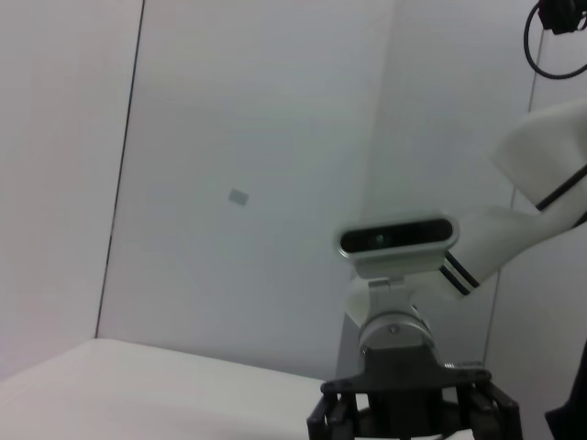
The distance from the camera to pixel (345, 120) is eighty-six centimetres.
Measured from the camera, pixel (311, 138) is eighty-six centimetres away.
The distance from the camera to pixel (266, 272) is eighty-six centimetres.
The distance between the lens and pixel (231, 299) is eighty-six centimetres.
Seen from the camera, pixel (263, 125) lies at a depth of eighty-five centimetres.
The camera sees pixel (120, 282) at a depth of eighty-four centimetres.
